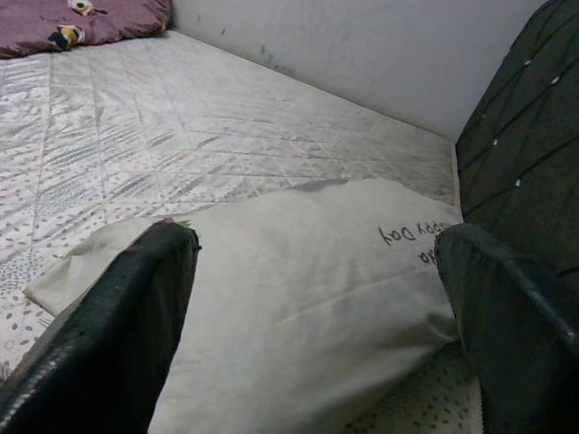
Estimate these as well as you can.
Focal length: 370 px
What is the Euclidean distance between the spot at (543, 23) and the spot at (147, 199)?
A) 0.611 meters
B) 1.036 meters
B
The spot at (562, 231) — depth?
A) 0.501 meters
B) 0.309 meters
A
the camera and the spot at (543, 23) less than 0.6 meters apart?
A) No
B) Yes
A
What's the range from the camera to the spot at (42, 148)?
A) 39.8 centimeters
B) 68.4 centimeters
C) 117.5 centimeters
B
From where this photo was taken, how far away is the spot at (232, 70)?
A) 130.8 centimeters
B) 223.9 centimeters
A
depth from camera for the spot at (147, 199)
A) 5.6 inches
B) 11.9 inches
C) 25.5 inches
C
